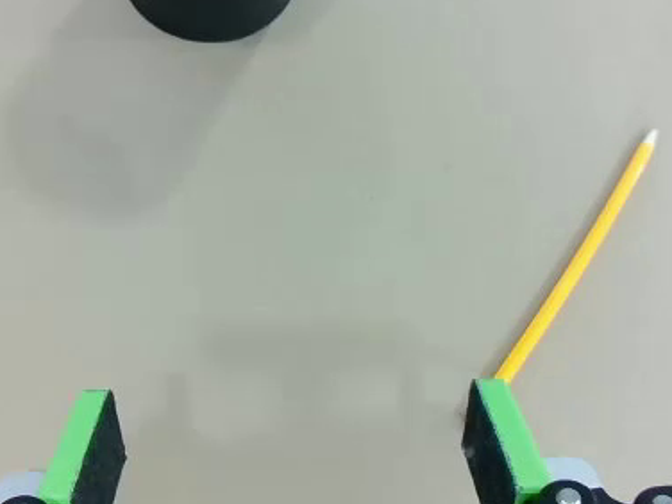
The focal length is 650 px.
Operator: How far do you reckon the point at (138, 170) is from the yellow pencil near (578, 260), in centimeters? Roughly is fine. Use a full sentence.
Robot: Measured in 3D, the distance from the point at (138, 170) to the yellow pencil near (578, 260) is 20 centimeters.
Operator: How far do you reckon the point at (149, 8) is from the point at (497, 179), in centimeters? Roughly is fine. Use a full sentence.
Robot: Measured in 3D, the distance from the point at (149, 8) to the point at (497, 179) is 17 centimeters.
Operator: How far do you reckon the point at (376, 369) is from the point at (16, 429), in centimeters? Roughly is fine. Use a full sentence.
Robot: Measured in 3D, the distance from the point at (376, 369) to the point at (16, 429) is 15 centimeters.
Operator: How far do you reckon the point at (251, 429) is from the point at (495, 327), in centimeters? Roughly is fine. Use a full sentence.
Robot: Measured in 3D, the distance from the point at (251, 429) to the point at (495, 327) is 12 centimeters.
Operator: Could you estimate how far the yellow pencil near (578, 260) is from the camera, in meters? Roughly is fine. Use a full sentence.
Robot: Seen from the camera, the yellow pencil near (578, 260) lies at a depth of 0.30 meters.
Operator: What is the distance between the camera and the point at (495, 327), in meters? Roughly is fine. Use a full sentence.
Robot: The distance from the camera to the point at (495, 327) is 0.29 meters.
